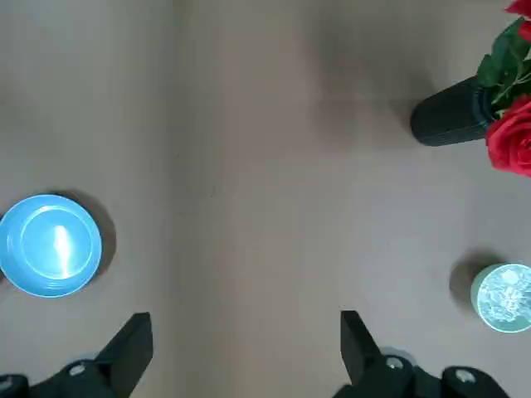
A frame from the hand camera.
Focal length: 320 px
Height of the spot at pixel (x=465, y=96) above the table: 17.3 cm
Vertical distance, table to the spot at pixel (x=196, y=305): 0.0 cm
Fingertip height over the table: 48.3 cm
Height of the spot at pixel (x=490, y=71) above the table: 22.6 cm
